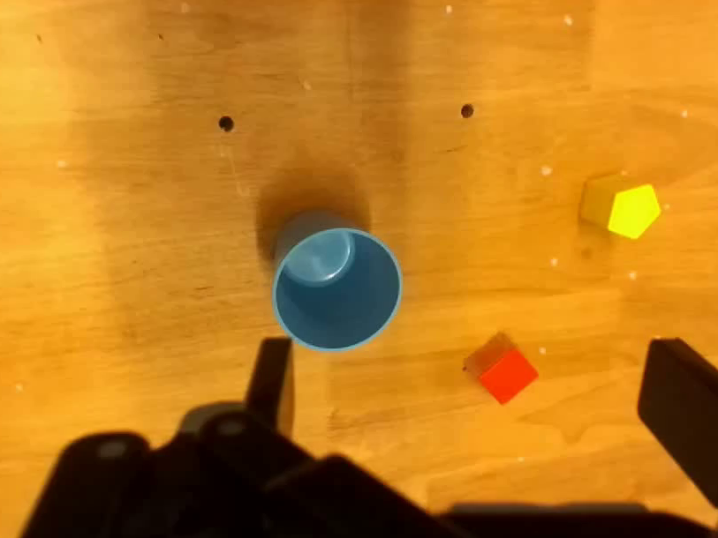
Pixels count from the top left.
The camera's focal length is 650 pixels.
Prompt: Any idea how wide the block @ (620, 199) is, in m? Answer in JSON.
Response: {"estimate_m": 0.056}

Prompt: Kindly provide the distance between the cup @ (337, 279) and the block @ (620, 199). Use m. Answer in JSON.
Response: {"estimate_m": 0.213}

